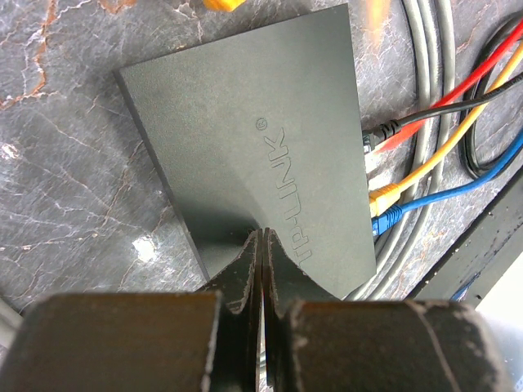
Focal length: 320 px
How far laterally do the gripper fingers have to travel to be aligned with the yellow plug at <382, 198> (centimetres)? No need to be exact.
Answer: 7 cm right
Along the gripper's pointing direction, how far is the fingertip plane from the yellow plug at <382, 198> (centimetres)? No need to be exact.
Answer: Roughly 4 cm
